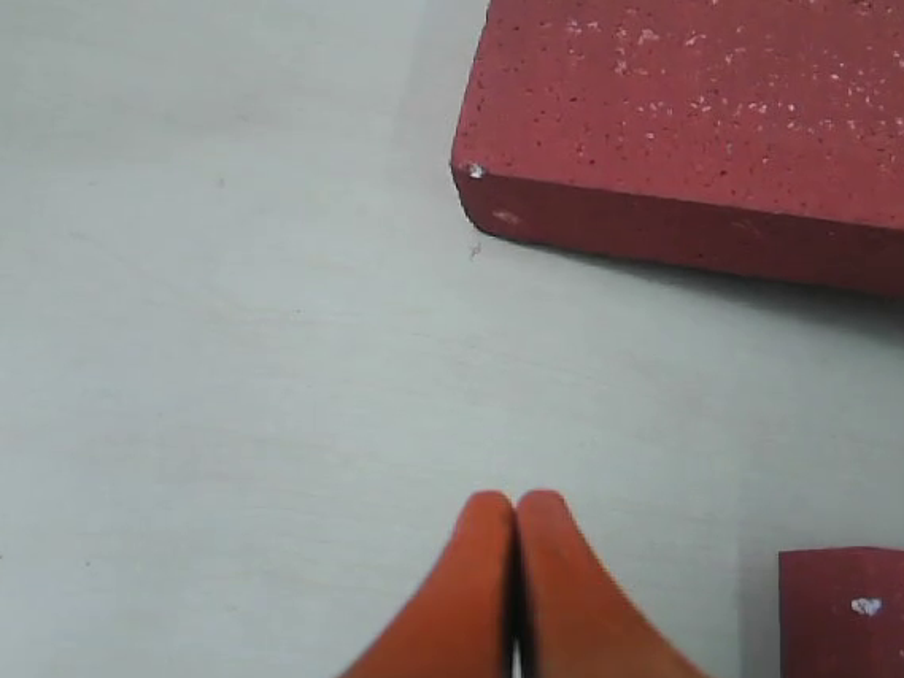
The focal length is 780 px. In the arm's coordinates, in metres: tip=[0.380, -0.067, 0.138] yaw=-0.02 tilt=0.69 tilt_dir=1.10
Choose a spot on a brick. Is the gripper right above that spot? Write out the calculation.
Brick: pixel (811, 142)
Where the gripper would land: (358, 548)
Error right in the image ≈ 0.127 m
Error up in the image ≈ 0.129 m
Image right, in the arm's axes = (cos(yaw), sin(yaw)) = (cos(-0.02), sin(-0.02)) = (1.000, -0.020)
Image up, in the arm's axes = (-sin(yaw), cos(yaw)) = (0.020, 1.000)
Move = error right × image right + error up × image up = 0.127 × (1.000, -0.020) + 0.129 × (0.020, 1.000) = (0.130, 0.126) m
Target = tip + move = (0.380, -0.067) + (0.130, 0.126) = (0.510, 0.059) m
Length of the move = √(0.130² + 0.126²) = 0.181 m
Lined up (within 0.02 m)? 0.181 ≥ 0.02, so no
